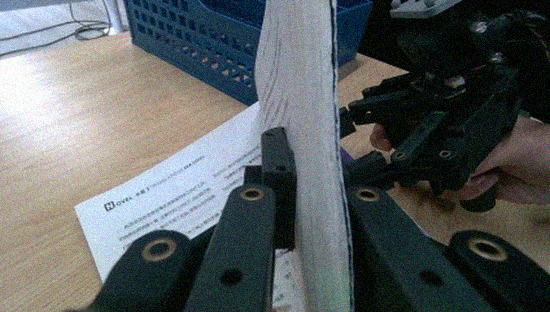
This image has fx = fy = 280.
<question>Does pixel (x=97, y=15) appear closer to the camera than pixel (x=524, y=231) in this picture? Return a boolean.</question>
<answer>False</answer>
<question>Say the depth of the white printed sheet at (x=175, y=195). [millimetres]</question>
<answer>About 221 mm.</answer>
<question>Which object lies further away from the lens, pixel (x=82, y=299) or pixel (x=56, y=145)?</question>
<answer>Pixel (x=56, y=145).</answer>
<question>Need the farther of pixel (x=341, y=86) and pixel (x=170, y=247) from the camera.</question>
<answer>Pixel (x=341, y=86).</answer>
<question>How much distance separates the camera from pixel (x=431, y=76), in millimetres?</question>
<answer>About 199 mm.</answer>
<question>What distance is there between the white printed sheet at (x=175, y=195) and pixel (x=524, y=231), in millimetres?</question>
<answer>About 296 mm.</answer>
